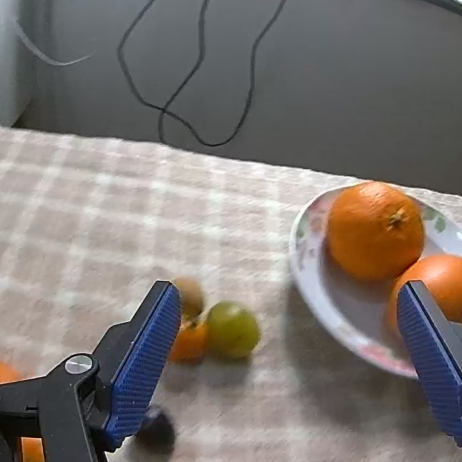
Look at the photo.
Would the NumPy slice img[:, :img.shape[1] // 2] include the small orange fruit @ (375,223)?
no
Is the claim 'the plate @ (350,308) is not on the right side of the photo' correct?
no
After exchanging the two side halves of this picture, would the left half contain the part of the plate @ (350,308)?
yes
